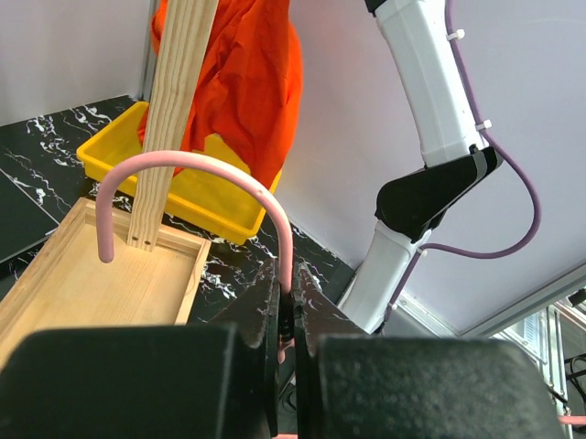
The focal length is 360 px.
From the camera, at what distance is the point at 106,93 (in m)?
0.872

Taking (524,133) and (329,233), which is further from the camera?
(329,233)

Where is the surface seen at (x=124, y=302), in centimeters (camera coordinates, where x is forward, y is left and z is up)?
(57.3, 27.5, -12.9)

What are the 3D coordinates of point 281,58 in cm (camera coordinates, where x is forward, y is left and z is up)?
(49.9, 1.8, 23.2)

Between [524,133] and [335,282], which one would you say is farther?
[335,282]

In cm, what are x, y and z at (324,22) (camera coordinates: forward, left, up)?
(66.8, -5.7, 37.9)

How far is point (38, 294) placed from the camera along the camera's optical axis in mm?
527

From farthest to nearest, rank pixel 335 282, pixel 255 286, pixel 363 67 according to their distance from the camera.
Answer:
pixel 335 282, pixel 363 67, pixel 255 286

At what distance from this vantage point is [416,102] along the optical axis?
1.234 feet

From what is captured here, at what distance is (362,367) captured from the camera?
41mm

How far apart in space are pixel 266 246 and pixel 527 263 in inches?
21.07

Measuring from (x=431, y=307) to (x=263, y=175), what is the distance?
1.781ft

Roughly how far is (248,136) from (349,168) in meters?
0.272

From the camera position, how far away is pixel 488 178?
667 mm

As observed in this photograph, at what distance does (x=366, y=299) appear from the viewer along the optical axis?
0.498 metres

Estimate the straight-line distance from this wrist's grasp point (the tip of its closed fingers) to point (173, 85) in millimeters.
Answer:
362

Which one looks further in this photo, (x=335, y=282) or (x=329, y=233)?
(x=329, y=233)

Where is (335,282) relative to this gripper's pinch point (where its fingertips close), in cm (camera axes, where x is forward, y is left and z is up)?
(65.5, -9.5, -11.4)

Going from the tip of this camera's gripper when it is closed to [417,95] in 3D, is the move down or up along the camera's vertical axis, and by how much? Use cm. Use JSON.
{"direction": "up", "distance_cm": 15.3}

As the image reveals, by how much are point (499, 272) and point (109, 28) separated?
0.979 meters

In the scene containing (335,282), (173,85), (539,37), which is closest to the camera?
(173,85)

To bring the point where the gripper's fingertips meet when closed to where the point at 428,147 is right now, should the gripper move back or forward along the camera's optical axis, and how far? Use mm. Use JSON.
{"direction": "forward", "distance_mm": 227}

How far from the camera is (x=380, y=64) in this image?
2.156ft

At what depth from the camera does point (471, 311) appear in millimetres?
827

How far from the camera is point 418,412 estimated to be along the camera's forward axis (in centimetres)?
3.0

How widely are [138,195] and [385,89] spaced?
0.482m

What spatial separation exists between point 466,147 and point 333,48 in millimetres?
435
